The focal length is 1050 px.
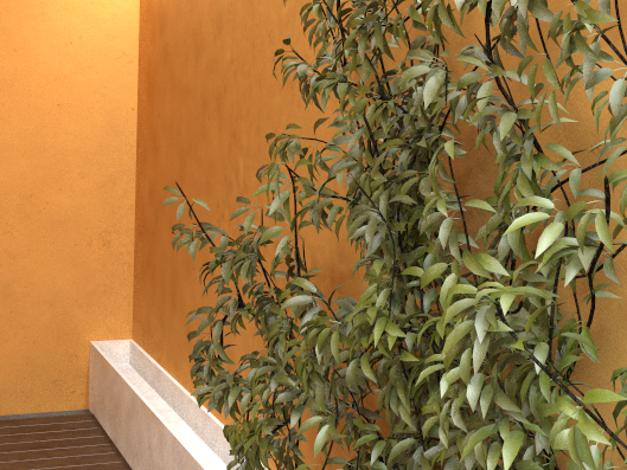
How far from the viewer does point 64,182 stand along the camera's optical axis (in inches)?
230

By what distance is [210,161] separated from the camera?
4750 mm

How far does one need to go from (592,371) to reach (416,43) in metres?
0.83

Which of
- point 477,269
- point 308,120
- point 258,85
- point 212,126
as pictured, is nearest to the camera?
point 477,269

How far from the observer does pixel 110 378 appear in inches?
219

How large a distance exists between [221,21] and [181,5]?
63 cm

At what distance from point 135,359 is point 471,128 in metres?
3.65

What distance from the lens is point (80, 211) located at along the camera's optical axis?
591 cm

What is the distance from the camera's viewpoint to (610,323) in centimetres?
230

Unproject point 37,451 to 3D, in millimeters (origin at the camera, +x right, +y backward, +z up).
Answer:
(-1400, -5303, -1099)

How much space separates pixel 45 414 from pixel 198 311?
2.91m

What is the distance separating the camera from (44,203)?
5.82 m

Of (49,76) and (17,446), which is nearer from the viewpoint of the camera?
(17,446)

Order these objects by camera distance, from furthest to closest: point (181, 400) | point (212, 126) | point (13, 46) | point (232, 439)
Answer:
point (13, 46), point (181, 400), point (212, 126), point (232, 439)

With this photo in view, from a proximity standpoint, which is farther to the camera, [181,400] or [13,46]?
[13,46]

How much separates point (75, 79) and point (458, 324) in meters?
4.23

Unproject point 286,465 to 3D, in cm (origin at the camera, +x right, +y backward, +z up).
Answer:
(-9, -333, -72)

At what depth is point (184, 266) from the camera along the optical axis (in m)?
5.15

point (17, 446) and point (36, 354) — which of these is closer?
point (17, 446)

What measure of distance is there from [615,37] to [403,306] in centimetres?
77

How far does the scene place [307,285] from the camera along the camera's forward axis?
2.52 meters

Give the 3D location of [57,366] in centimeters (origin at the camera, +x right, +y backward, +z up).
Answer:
(-147, -598, -75)

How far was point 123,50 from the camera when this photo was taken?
232 inches
